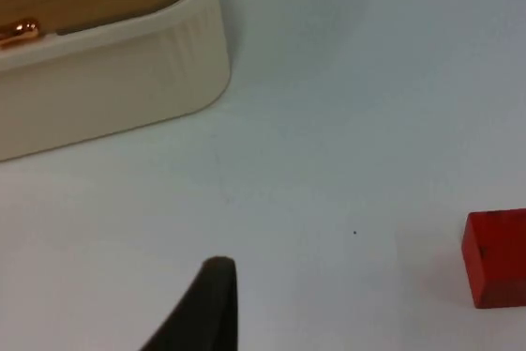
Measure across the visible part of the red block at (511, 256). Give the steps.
Actual size ≈ 6.6 cm
Edge pixels: (508, 209), (515, 306)
Size in the image = √((515 − 508)² + (306 − 209)²) = 97 px
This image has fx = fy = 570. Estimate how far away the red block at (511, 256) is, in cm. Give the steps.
Depth = focal length × actual size ÷ size in the image = 570 × 6.6 ÷ 97 = 38.8 cm
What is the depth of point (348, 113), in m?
0.531
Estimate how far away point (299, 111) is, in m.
0.543
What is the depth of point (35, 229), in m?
0.503
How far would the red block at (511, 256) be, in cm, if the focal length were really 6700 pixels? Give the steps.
Depth = focal length × actual size ÷ size in the image = 6700 × 6.6 ÷ 97 = 455.9 cm
